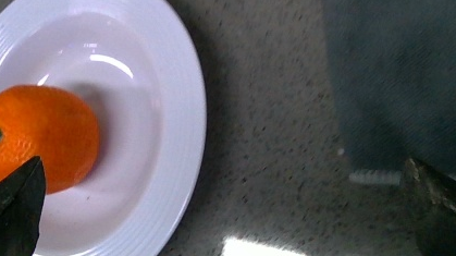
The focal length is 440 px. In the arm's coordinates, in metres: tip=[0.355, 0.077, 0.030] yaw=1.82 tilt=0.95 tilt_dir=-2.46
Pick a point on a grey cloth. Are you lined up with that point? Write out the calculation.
Grey cloth: at (426, 21)
Going straight down, the gripper lands at: (337, 191)
Error right in the picture ≈ 0.053 m
Error up in the picture ≈ 0.085 m
Picture right, in the arm's axes = (cos(yaw), sin(yaw)) = (cos(1.82), sin(1.82)) = (-0.247, 0.969)
Picture up, in the arm's axes = (-sin(yaw), cos(yaw)) = (-0.969, -0.247)
Move = error right * picture right + error up * picture up = 0.053 * (-0.247, 0.969) + 0.085 * (-0.969, -0.247) = (-0.095, 0.030) m
New position = tip + move = (0.355, 0.077) + (-0.095, 0.030) = (0.260, 0.107) m
Length of the move = sqrt((-0.095)^2 + 0.030^2) = 0.100 m
Lined up (within 0.02 m)? 0.100 >= 0.02, so no
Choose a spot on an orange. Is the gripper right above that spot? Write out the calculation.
Orange: at (29, 120)
Going straight down, the gripper lands at: (337, 191)
Error right in the picture ≈ -0.154 m
Error up in the picture ≈ 0.038 m
Picture right, in the arm's axes = (cos(yaw), sin(yaw)) = (cos(1.82), sin(1.82)) = (-0.247, 0.969)
Picture up, in the arm's axes = (-sin(yaw), cos(yaw)) = (-0.969, -0.247)
Move = error right * picture right + error up * picture up = -0.154 * (-0.247, 0.969) + 0.038 * (-0.969, -0.247) = (0.001, -0.159) m
New position = tip + move = (0.355, 0.077) + (0.001, -0.159) = (0.356, -0.082) m
Length of the move = sqrt(0.001^2 + (-0.159)^2) = 0.159 m
Lined up (within 0.02 m)? 0.159 >= 0.02, so no
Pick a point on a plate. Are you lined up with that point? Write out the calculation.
Plate: at (93, 33)
Going straight down, the gripper lands at: (337, 191)
Error right in the picture ≈ -0.155 m
Error up in the picture ≈ 0.111 m
Picture right, in the arm's axes = (cos(yaw), sin(yaw)) = (cos(1.82), sin(1.82)) = (-0.247, 0.969)
Picture up, in the arm's axes = (-sin(yaw), cos(yaw)) = (-0.969, -0.247)
Move = error right * picture right + error up * picture up = -0.155 * (-0.247, 0.969) + 0.111 * (-0.969, -0.247) = (-0.069, -0.178) m
New position = tip + move = (0.355, 0.077) + (-0.069, -0.178) = (0.286, -0.101) m
Length of the move = sqrt((-0.069)^2 + (-0.178)^2) = 0.191 m
Lined up (within 0.02 m)? 0.191 >= 0.02, so no
